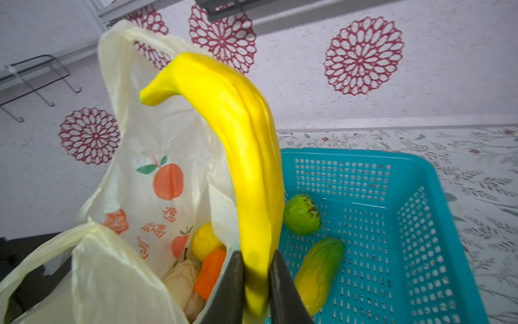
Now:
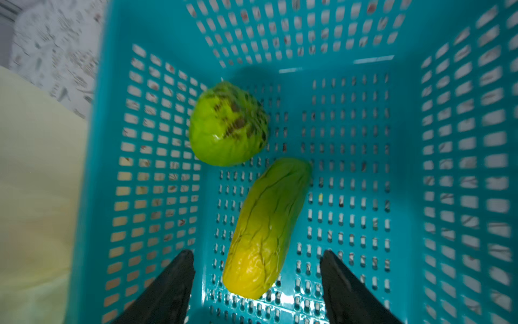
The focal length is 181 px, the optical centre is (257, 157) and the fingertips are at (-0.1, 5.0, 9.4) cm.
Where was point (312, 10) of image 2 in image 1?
[346, 180]
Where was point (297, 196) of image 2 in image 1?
[337, 257]
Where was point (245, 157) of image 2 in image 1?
[311, 228]
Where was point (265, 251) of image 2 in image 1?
[320, 279]
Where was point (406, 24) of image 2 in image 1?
[387, 195]
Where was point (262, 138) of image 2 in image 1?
[320, 223]
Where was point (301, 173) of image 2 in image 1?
[340, 245]
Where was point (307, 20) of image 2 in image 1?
[344, 182]
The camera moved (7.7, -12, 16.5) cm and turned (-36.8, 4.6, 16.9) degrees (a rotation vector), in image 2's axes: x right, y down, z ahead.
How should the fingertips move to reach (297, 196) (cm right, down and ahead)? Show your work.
In image 1: (337, 257)
Lens distortion: small, but non-square pixels can throw off triangulation
Depth by eye ≈ 14.7 cm
Right of the camera ≈ 3.3 cm
Down from the camera ≈ 2.9 cm
Offset = (right, down, depth) - fingertips = (3.3, 2.9, 14.7) - (-0.1, 5.0, 9.4) = (3.4, -2.1, 5.3) cm
Would closing now pinch that exact spot? no
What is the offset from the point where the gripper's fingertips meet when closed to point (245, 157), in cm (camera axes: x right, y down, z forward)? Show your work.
In image 1: (311, 228)
Lens distortion: small, but non-square pixels can throw off triangulation
Depth by eye ≈ 15.5 cm
Right of the camera = (x - centre x) * depth / focal length = (245 - 257) * 15.5 / 181 = -1.0 cm
Down from the camera = (y - centre y) * depth / focal length = (157 - 157) * 15.5 / 181 = 0.0 cm
Offset = (right, down, depth) - fingertips = (-1.0, 0.0, 15.5) - (-0.1, 5.0, 9.4) = (-0.9, -5.0, 6.1) cm
Would closing now pinch that exact spot? no
